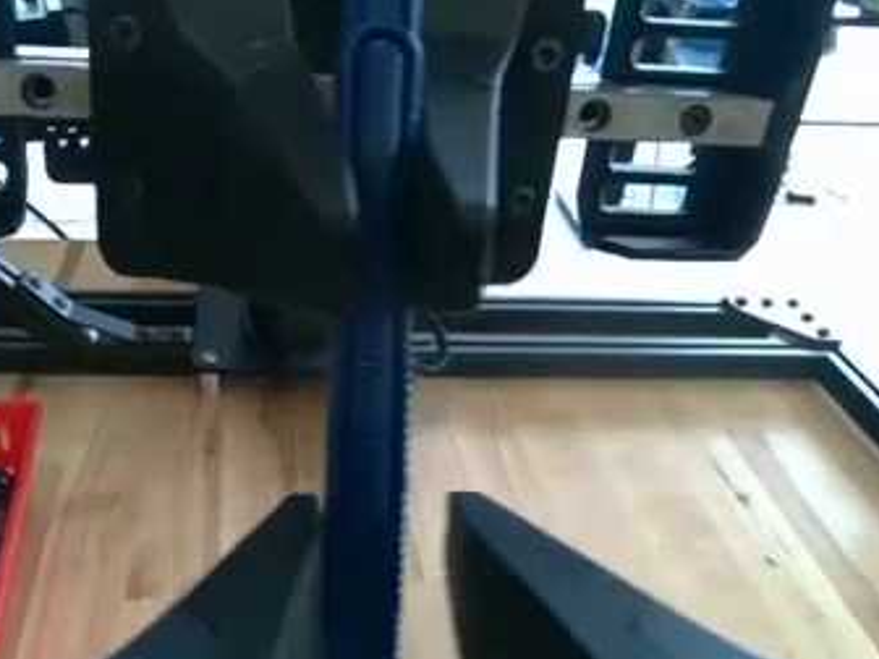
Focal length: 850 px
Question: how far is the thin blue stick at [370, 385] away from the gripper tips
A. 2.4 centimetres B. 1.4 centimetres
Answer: A

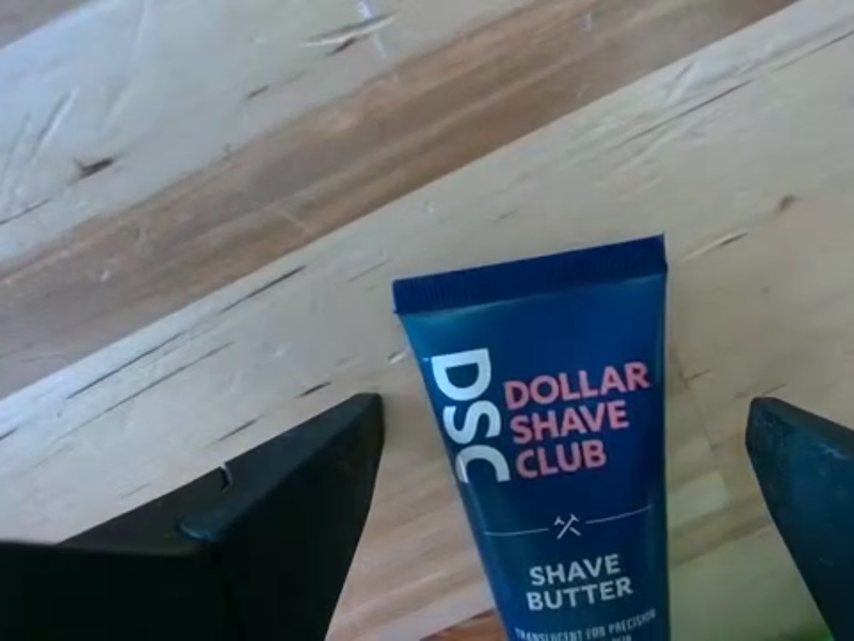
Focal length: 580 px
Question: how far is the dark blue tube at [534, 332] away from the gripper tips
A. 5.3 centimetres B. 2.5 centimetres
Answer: B

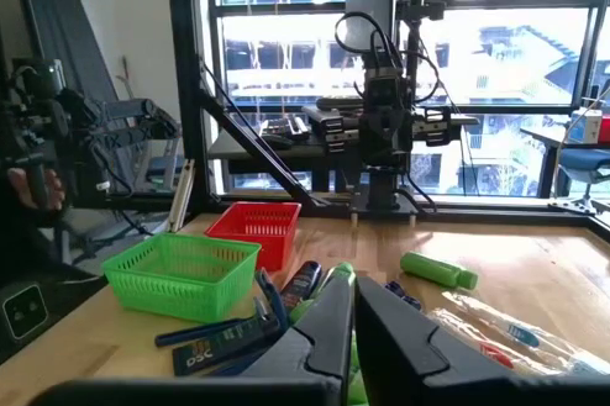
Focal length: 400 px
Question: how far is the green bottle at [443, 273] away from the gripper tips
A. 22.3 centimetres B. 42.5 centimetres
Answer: B

